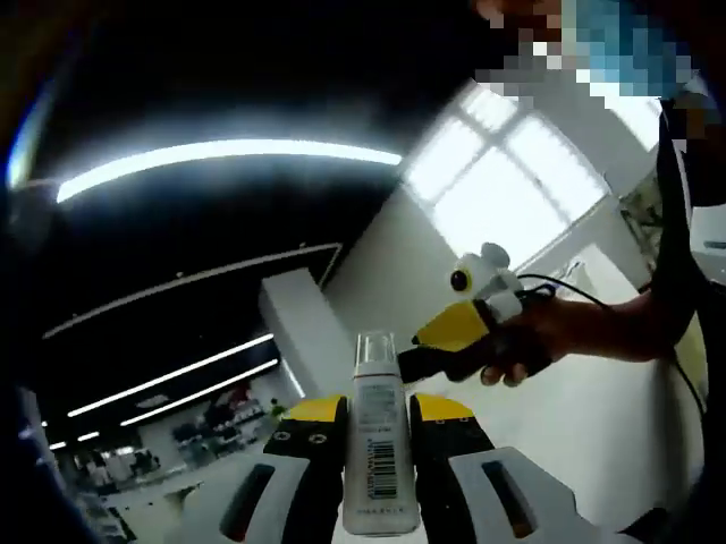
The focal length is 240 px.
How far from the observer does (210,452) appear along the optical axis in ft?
10.365

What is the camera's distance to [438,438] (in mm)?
72

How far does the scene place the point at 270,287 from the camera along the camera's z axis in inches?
115.40

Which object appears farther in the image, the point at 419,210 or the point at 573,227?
the point at 419,210

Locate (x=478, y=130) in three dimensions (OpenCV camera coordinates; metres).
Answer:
(1.070, -1.616, 1.948)

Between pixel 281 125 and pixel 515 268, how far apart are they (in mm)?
2559

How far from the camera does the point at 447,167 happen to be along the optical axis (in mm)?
2342

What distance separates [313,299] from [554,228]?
295.2 cm

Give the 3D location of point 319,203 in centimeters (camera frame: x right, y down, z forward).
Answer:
(-66.7, -99.1, 270.2)

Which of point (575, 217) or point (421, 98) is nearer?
point (575, 217)

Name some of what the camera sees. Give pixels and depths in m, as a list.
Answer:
- white bottle (376, 453): 0.078 m

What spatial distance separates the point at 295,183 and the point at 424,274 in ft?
6.038

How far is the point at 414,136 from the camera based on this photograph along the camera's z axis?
2.482m

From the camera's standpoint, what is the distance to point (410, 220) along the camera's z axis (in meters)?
2.864

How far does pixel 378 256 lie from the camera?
11.134 ft

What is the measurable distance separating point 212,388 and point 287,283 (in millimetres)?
3478

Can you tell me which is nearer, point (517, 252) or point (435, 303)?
point (517, 252)

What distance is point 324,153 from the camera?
69.07 inches
